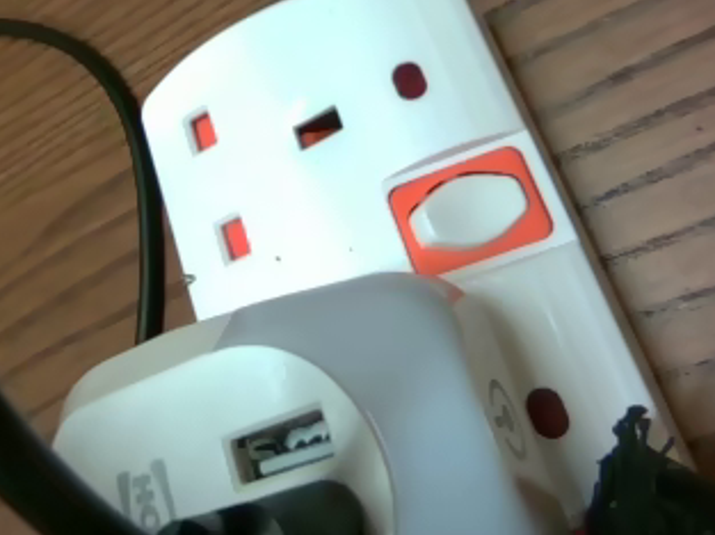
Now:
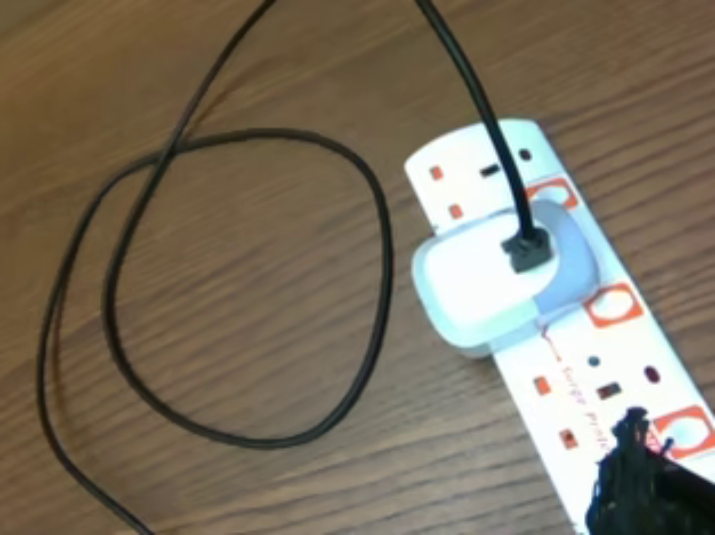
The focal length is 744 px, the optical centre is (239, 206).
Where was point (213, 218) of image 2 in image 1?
out of view
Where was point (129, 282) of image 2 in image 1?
out of view
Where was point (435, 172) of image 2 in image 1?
[199, 129]
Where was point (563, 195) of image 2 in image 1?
[508, 202]
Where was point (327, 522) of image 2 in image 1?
out of view
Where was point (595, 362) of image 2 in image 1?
out of view
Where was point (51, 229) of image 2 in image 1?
out of view
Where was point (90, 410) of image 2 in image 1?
out of view
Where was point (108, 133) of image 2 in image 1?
out of view
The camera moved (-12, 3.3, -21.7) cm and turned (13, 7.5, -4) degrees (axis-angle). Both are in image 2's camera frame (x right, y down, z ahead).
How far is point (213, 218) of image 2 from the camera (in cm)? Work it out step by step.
Same point in image 1: out of view, so can't triangulate
Depth by eye ~ 43.0 cm
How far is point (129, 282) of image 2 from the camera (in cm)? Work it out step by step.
Same point in image 1: out of view, so can't triangulate
Depth by eye ~ 43.7 cm
